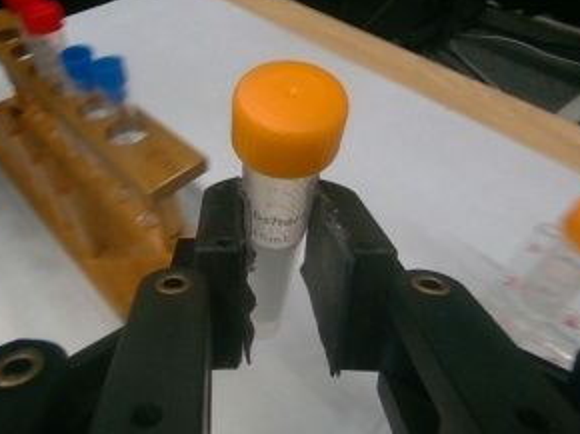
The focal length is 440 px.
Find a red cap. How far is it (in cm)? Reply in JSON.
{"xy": [41, 15], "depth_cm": 22.5}
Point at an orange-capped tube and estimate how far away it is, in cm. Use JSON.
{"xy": [291, 101], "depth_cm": 6.3}
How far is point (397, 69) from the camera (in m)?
0.466
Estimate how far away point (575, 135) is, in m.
0.388
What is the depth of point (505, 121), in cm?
40.3
